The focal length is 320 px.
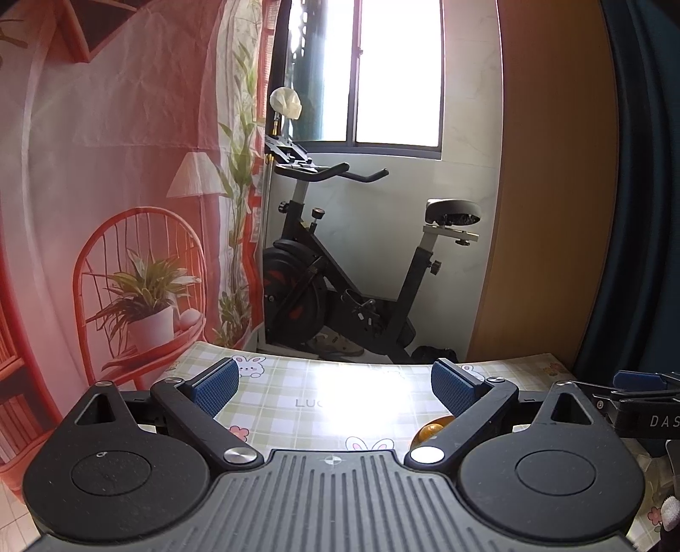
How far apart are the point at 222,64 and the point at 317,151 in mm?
849

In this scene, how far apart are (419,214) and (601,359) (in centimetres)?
99.0

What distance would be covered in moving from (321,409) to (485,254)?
1.117 meters

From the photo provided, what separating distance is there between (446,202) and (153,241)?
823 mm

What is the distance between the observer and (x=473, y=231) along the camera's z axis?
119.1 cm

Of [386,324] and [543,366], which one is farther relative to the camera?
[386,324]

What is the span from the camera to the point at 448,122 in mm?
1173

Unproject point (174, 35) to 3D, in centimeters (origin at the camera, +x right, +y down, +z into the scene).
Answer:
(-39.9, -63.1, 53.5)

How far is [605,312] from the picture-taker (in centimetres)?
55.5

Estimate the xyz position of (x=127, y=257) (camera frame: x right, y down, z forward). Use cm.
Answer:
(-44.0, -6.3, 57.6)

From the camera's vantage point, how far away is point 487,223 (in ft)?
4.016

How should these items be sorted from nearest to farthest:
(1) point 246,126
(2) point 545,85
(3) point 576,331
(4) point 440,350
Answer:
(2) point 545,85 → (3) point 576,331 → (1) point 246,126 → (4) point 440,350

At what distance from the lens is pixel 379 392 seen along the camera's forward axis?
561mm

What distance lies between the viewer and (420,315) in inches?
60.03

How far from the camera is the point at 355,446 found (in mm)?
429

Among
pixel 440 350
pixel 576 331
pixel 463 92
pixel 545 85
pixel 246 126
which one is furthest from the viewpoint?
pixel 440 350

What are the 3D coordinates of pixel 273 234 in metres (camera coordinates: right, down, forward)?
(-0.316, -0.280, 1.670)

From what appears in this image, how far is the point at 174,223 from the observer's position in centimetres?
70.0

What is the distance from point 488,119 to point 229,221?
112.7 centimetres

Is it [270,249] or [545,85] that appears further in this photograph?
[270,249]

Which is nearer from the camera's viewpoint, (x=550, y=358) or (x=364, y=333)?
(x=550, y=358)

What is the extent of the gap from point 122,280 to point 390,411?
59.5 cm

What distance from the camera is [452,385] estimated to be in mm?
116
